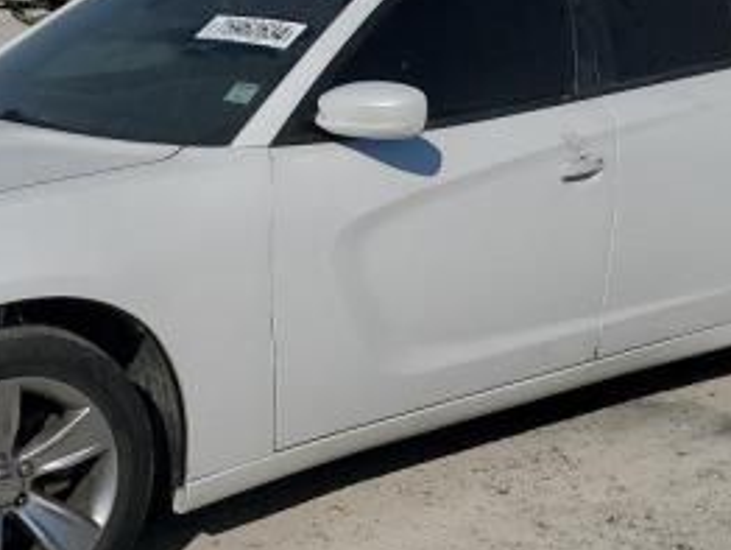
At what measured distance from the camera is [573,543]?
377cm

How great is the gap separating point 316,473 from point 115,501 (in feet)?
3.40

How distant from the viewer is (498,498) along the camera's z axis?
4000 mm

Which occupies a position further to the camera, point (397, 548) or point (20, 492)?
point (397, 548)

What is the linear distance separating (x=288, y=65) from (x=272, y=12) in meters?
0.31

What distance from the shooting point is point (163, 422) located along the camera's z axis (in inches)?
130

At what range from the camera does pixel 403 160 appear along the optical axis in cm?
360

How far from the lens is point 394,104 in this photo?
133 inches

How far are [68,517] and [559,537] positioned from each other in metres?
1.37

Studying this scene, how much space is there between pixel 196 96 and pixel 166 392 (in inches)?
32.9

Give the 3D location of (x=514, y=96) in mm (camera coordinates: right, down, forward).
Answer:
(415, -505, 3959)

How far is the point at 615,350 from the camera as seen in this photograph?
4284 mm

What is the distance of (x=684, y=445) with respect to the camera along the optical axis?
4.46 metres

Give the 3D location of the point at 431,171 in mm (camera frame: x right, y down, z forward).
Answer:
(167, -271, 3649)

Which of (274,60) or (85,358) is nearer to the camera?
(85,358)

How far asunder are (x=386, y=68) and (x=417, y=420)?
0.95 m

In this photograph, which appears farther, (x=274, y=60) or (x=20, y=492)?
(x=274, y=60)

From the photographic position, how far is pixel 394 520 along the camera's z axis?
151 inches

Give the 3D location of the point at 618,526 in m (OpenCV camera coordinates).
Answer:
(0.68, 0.68, 3.88)

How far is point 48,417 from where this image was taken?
3090 millimetres

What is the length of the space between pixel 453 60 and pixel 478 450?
1223 millimetres
